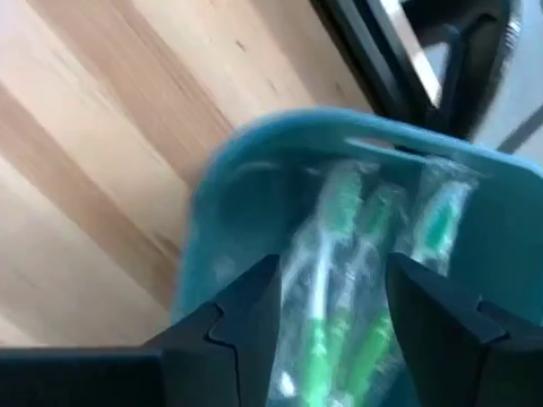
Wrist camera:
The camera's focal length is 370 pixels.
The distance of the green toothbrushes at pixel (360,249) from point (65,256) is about twelve centimetres.
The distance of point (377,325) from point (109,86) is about fifteen centimetres.
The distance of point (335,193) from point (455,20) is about eleven centimetres.
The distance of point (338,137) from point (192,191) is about seven centimetres.
